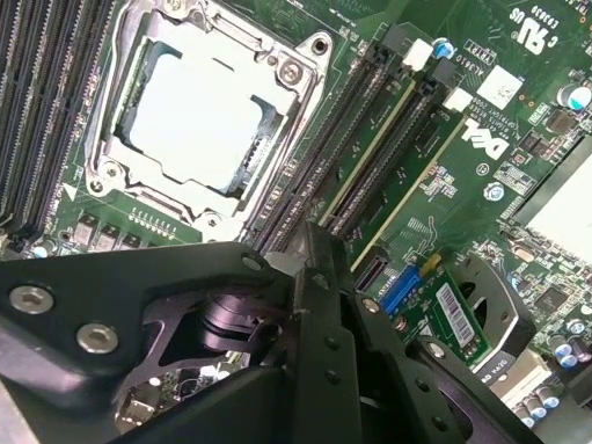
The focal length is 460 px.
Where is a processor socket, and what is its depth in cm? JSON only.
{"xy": [209, 110], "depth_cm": 17.4}
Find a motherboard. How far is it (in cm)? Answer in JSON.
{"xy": [487, 115], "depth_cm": 17.8}
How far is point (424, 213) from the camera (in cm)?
20.0
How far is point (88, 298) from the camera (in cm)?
8.0
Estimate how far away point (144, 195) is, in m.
0.197
